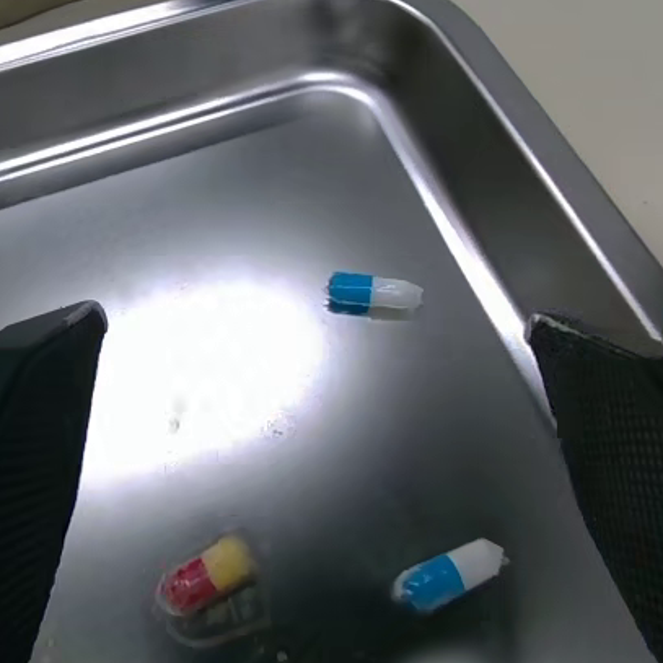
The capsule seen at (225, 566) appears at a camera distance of 14 centimetres.
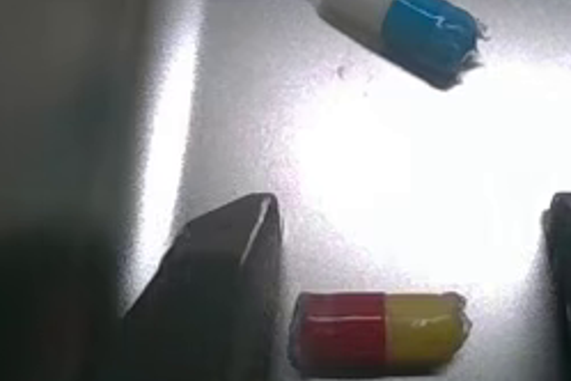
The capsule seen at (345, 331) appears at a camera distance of 10 centimetres.
